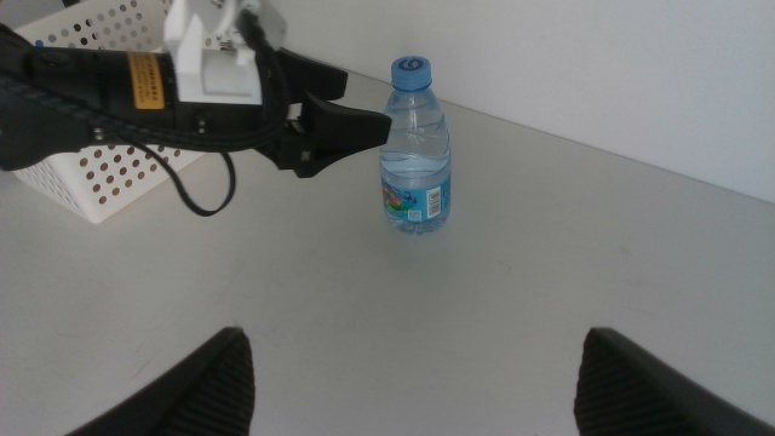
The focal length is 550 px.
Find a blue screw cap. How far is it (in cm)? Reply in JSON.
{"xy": [412, 75], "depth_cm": 42.5}
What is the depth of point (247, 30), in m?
0.304
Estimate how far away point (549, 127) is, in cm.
63.4
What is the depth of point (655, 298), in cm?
46.0
